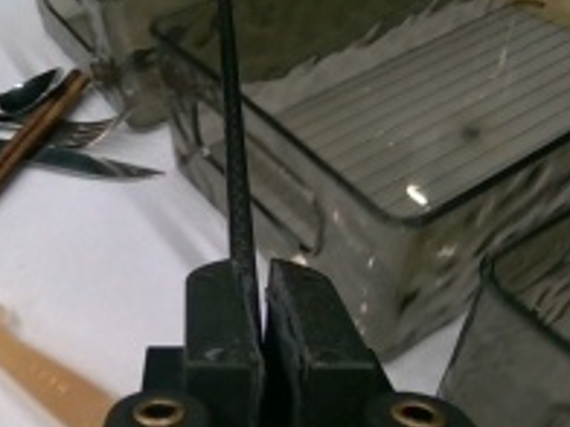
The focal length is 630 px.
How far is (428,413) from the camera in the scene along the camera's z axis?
7.1 cm

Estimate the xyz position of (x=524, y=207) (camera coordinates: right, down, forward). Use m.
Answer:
(0.077, -0.001, 0.220)

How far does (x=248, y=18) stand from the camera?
0.300 m

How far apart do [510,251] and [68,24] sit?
0.286 meters

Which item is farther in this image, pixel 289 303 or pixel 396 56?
pixel 396 56

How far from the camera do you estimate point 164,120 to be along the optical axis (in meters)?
0.345

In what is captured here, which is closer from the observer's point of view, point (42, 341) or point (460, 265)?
point (460, 265)

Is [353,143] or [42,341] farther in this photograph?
[353,143]

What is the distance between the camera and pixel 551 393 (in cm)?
16.4

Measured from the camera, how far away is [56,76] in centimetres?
35.9

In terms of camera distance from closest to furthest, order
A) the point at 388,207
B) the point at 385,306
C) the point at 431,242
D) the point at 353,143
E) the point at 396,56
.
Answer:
the point at 431,242 → the point at 385,306 → the point at 388,207 → the point at 353,143 → the point at 396,56

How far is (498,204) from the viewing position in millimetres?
206

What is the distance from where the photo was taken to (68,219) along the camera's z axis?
29.3 cm

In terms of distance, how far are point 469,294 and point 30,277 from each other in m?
0.181

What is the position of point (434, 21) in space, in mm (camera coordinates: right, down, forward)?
(83, -108, 385)

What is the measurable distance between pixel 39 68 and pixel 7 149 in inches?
3.81

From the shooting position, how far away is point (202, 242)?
0.280m

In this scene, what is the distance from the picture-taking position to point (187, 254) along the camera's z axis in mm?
276

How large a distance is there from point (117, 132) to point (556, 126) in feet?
0.725

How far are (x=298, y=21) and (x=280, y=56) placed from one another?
0.018 m

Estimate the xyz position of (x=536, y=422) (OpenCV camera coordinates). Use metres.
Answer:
(0.065, 0.055, 0.173)

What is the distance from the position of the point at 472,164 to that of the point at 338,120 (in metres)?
0.070

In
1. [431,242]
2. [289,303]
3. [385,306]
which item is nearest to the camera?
[289,303]
